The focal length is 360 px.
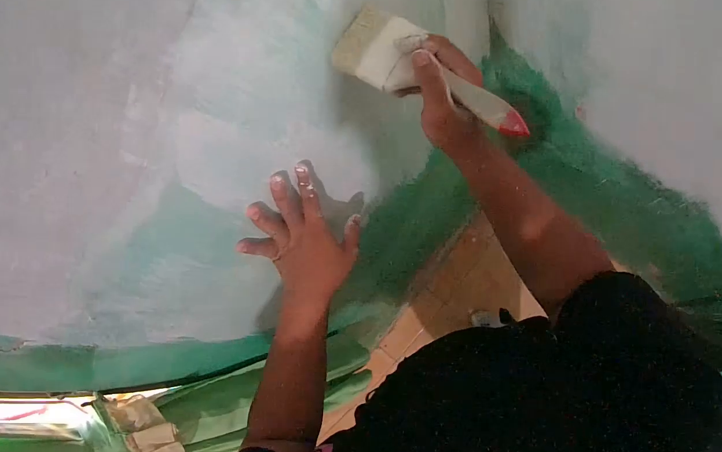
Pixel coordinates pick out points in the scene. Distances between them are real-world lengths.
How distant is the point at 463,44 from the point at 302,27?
38.6 cm

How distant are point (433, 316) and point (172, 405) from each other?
1.171m

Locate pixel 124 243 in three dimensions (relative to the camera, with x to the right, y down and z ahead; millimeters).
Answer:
(-190, 17, 243)

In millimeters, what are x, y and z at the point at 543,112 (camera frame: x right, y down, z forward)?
(442, -255, 735)

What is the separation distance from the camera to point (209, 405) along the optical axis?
1.481 feet

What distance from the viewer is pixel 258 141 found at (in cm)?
31.0

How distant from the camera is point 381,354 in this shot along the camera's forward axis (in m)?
1.385

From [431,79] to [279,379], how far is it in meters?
0.348

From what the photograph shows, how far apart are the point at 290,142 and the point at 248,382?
39.5 cm

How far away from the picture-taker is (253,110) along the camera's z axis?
0.282 metres

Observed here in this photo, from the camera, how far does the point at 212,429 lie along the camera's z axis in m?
0.456

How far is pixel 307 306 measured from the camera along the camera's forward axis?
0.383 m

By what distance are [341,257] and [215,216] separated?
15.1 centimetres

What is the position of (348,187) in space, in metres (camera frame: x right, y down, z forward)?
(-0.017, -0.054, 0.498)

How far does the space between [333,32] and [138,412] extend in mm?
494

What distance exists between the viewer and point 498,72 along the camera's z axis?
70.3 centimetres

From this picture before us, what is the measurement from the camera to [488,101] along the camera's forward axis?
27.1 centimetres

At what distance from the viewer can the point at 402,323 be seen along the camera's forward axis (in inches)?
58.62
